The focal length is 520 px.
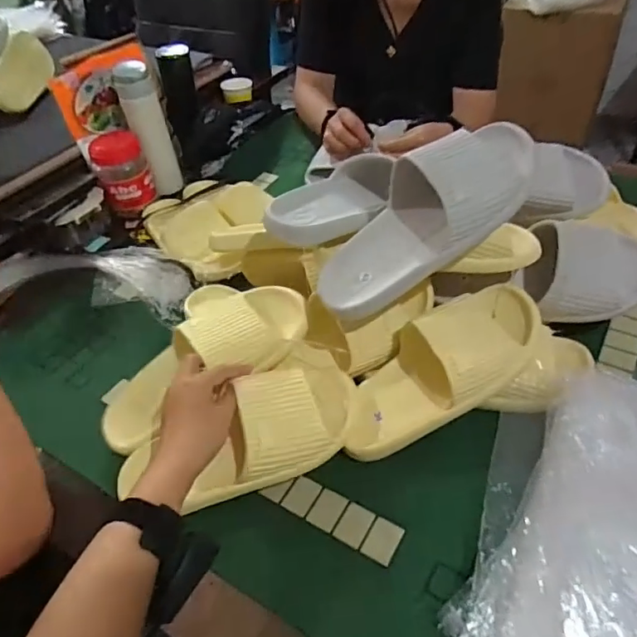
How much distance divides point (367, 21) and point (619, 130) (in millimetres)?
1371

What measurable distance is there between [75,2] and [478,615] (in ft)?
7.327

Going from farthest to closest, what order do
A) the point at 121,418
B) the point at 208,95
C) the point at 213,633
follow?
the point at 208,95 → the point at 121,418 → the point at 213,633

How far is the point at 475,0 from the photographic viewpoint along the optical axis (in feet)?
3.324

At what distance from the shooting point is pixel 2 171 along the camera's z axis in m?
1.088

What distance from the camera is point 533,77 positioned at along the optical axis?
1.800 meters

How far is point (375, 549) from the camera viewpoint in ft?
1.595

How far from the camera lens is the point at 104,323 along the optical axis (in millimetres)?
734

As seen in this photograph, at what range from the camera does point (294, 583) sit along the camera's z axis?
0.523 m

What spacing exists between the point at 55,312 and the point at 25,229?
0.184m

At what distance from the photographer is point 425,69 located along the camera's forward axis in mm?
1053

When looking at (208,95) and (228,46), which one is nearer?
(208,95)

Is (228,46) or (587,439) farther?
(228,46)

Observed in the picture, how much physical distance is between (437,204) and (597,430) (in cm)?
26.0

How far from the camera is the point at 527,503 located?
45.1 centimetres

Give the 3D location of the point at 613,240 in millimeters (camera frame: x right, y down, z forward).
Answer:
(328, -86, 575)

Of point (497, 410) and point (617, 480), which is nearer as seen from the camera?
point (617, 480)

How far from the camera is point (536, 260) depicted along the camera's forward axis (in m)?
0.567

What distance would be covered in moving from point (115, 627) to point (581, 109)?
207.6 cm

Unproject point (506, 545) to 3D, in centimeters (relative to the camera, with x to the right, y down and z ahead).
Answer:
(15.9, 19.2, 43.8)

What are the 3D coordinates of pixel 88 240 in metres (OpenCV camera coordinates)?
(-0.389, -0.133, 0.874)

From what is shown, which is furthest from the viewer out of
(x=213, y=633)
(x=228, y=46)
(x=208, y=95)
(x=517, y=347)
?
(x=228, y=46)

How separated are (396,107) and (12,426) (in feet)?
3.115
